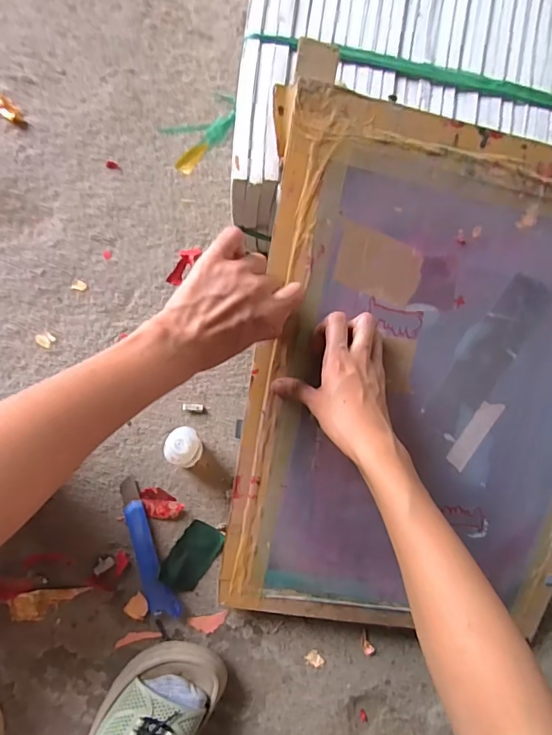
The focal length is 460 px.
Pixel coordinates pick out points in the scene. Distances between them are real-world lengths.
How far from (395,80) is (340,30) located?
0.064 meters

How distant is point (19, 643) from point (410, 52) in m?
0.702

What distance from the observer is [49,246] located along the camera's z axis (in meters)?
0.550

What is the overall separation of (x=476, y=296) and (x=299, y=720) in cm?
49.8

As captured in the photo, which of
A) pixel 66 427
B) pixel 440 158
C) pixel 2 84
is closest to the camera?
pixel 66 427

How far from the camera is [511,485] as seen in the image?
44.0 centimetres

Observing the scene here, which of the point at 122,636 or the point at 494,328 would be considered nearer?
the point at 494,328

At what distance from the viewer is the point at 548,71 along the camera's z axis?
49.4 cm

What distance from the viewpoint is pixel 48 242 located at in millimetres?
551

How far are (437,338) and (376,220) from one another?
114mm

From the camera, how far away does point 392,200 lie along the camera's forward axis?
1.330 ft

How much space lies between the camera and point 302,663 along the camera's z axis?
1.547 feet

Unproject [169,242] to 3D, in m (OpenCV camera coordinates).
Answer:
(-0.116, -0.128, 0.556)

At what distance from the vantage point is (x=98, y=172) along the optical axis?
572mm

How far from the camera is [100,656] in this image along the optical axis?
455mm

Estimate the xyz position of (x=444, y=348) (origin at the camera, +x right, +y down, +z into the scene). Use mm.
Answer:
(156, -12, 423)

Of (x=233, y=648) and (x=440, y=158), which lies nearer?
(x=440, y=158)

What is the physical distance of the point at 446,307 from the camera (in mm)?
418

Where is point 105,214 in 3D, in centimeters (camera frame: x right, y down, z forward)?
(-18.6, -15.7, 56.4)

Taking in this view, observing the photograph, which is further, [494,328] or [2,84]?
[2,84]

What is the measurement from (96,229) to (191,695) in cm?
51.5

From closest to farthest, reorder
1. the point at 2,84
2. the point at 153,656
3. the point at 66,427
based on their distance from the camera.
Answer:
the point at 66,427
the point at 153,656
the point at 2,84

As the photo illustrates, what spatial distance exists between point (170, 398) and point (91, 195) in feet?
0.783
